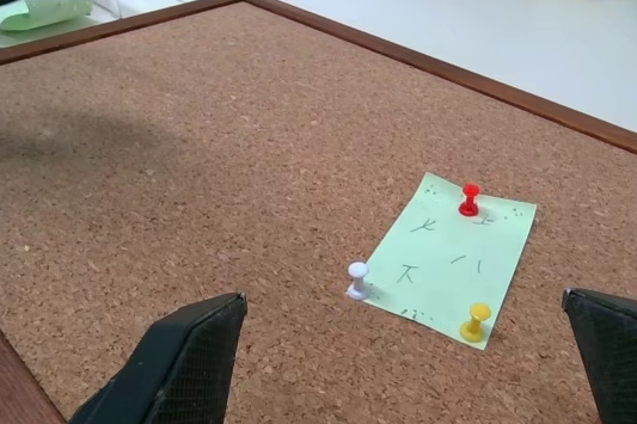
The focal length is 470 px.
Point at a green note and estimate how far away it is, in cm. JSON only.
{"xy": [442, 260], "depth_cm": 17.7}
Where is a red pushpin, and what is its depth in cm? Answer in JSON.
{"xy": [469, 209], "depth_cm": 19.9}
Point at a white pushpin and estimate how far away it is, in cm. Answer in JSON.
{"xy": [357, 270], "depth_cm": 15.7}
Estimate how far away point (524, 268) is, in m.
0.18
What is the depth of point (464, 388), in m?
0.14
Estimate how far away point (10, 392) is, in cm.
13.4
